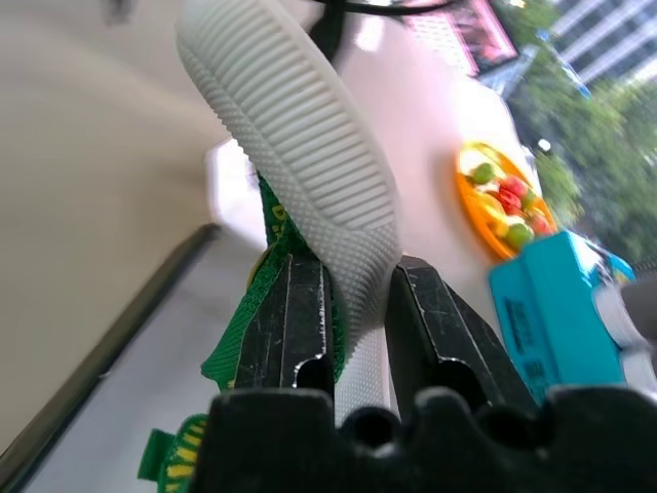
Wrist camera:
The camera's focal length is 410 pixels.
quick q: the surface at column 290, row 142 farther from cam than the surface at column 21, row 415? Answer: Nope
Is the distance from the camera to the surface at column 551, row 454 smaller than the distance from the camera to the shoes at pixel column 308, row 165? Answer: Yep
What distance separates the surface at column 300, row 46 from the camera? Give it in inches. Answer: 2.8 inches
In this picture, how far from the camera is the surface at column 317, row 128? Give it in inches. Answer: 2.9 inches
